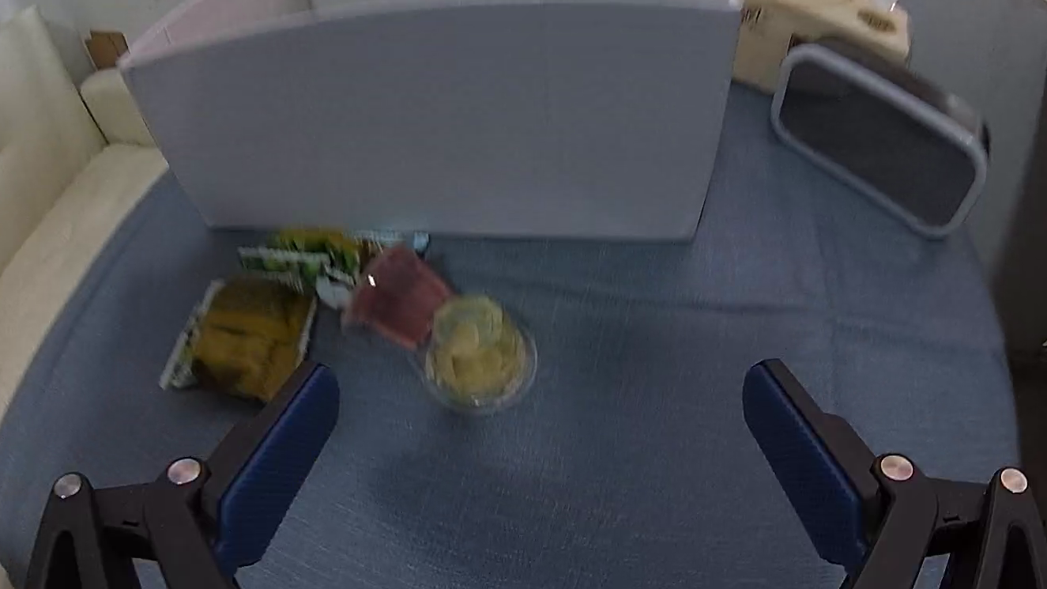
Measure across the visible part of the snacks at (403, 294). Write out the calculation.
True span ≈ 3.5 cm
Opposite edges: (382, 335), (422, 258)
Apparent span = √((422 − 382)² + (335 − 258)²) = 87 px
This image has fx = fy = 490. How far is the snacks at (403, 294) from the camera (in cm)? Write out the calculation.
Distance from the camera = focal length × true span / apparent span = 490 × 3.5 / 87 = 19.7 cm
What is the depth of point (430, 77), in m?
0.170
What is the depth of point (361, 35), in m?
0.158
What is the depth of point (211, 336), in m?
0.176
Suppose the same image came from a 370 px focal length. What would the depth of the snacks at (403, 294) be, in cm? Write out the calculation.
Distance from the camera = focal length × true span / apparent span = 370 × 3.5 / 87 = 14.9 cm
